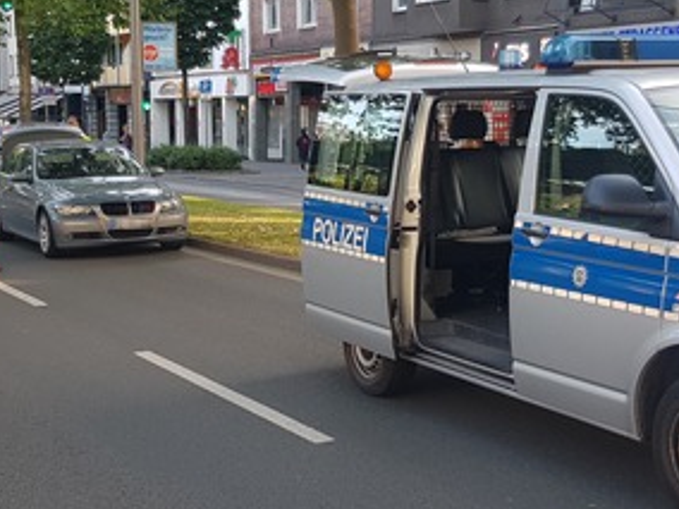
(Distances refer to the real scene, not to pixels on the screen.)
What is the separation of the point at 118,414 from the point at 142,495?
1783mm

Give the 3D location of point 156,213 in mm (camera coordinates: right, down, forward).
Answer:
(-2417, -537, 17441)

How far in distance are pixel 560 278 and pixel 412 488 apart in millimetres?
1249

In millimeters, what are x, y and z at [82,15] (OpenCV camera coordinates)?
(-5841, -5446, 30121)

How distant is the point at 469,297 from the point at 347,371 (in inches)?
56.7

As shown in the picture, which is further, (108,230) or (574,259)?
(108,230)

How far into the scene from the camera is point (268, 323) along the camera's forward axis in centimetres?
1148

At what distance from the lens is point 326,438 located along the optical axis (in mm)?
7327

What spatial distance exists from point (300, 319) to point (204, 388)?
118 inches

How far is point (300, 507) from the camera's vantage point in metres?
6.05

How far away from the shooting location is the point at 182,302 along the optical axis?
12935 millimetres

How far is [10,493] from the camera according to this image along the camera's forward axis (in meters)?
6.46

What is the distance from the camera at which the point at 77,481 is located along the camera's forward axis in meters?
6.64

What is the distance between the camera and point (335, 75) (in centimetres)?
853

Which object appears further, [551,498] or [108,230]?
[108,230]

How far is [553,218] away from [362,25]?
39.1 metres

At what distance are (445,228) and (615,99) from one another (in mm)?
1986

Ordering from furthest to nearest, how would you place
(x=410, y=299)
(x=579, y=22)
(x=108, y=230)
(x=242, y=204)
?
(x=579, y=22), (x=242, y=204), (x=108, y=230), (x=410, y=299)

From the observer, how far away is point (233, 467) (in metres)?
6.79

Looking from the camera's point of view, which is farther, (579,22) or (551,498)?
(579,22)

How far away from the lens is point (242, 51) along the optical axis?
2137 inches

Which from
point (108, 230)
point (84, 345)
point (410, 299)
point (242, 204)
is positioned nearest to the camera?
point (410, 299)

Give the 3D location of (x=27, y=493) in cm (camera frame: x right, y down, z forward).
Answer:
(-152, 117, 645)
